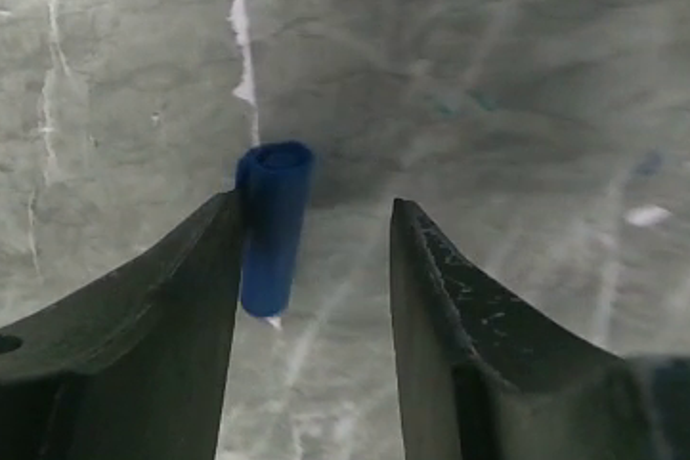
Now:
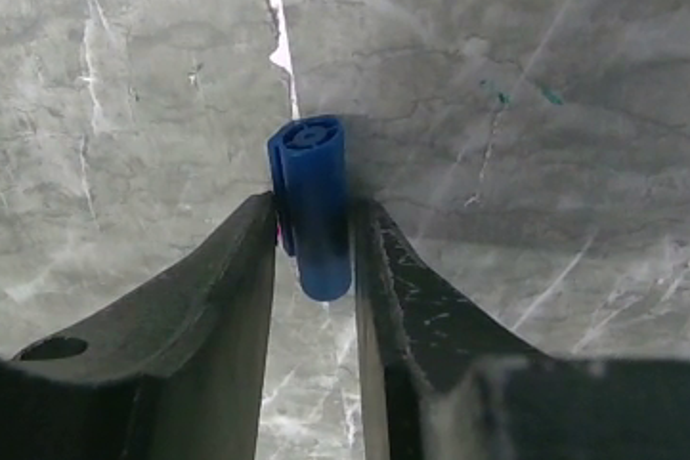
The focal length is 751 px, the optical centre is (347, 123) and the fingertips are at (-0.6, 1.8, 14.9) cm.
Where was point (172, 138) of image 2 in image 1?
[130, 180]
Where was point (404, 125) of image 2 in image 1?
[357, 142]
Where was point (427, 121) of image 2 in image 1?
[378, 137]
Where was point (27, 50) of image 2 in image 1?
out of view
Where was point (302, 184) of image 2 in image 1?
[273, 203]
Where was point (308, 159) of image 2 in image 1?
[282, 179]
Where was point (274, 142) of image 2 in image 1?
[245, 163]
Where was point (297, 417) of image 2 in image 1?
[243, 450]
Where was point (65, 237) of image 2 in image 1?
[4, 299]
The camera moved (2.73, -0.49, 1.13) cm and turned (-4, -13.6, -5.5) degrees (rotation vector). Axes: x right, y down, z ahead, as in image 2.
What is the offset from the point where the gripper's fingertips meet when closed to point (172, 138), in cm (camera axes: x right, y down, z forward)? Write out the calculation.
Same point in image 1: (130, 180)
Lens distortion: small
With the camera's turn undone = (130, 180) rotated by (4, 13.6, 5.5) degrees = (312, 114)
Disparity in x = 312 - 172 = 140 px
Pixels from centre = 312 - 347 = -35 px
Depth = (focal length * move right - pixels from centre * move ahead) / disparity = (751 * 2.73 - (-35) * 1.13) / 140 = (2050.23 - (-39.55)) / 140 = 2089.78 / 140 = 14.9 cm
Right of the camera = (x - centre x) * depth / focal length = (172 - 347) * 14.9 / 751 = -3.5 cm
Down from the camera = (y - centre y) * depth / focal length = (138 - 123) * 14.9 / 751 = 0.3 cm
From the fingertips = (right, down, depth) - fingertips = (-3.5, 0.3, 14.9) - (-0.6, 1.8, 14.9) = (-2.9, -1.5, 0.0) cm
Is that point where the fingertips would close? maybe
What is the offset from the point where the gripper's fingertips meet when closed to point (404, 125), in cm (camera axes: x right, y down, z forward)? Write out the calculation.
Same point in image 1: (357, 142)
Lens distortion: small
With the camera's turn undone = (357, 142) rotated by (4, 13.6, 5.5) degrees = (540, 99)
Disparity in x = 540 - 404 = 136 px
Pixels from centre = 540 - 347 = 193 px
Depth = (focal length * move right - pixels from centre * move ahead) / disparity = (751 * 2.73 - 193 * 1.13) / 136 = (2050.23 - 218.09) / 136 = 1832.14 / 136 = 13.5 cm
Right of the camera = (x - centre x) * depth / focal length = (404 - 347) * 13.5 / 751 = 1.0 cm
Down from the camera = (y - centre y) * depth / focal length = (125 - 123) * 13.5 / 751 = 0.0 cm
From the fingertips = (right, down, depth) - fingertips = (1.0, 0.0, 13.5) - (-0.6, 1.8, 14.9) = (1.6, -1.8, -1.4) cm
Is that point where the fingertips would close? no
